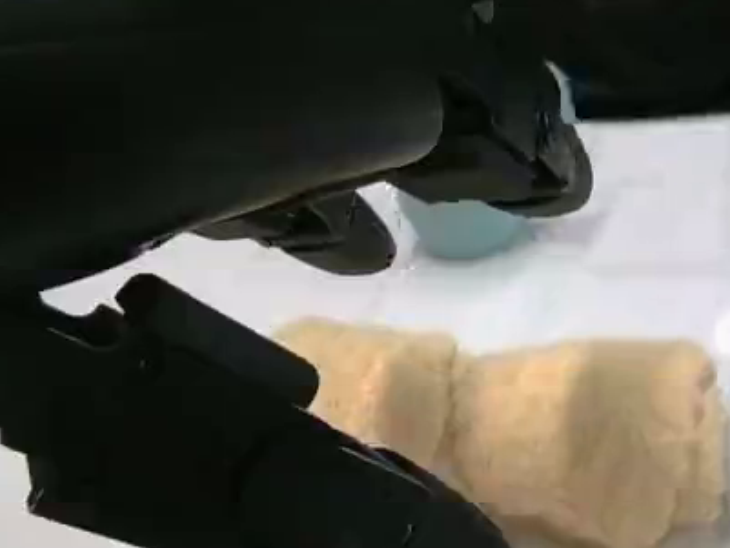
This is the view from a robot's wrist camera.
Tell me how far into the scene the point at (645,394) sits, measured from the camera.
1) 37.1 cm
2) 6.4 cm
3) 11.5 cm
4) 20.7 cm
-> 4
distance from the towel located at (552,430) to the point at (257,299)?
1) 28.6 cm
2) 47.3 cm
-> 1
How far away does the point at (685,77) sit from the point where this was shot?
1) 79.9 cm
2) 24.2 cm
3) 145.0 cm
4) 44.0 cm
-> 1
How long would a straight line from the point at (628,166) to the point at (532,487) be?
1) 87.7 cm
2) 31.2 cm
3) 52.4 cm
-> 2
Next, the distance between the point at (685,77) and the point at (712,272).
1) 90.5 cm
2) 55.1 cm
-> 2
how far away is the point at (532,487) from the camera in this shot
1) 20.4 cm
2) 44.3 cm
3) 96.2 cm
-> 1
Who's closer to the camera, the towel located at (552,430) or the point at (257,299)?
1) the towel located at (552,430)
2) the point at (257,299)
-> 1
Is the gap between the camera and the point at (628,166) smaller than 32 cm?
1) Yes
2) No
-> 2
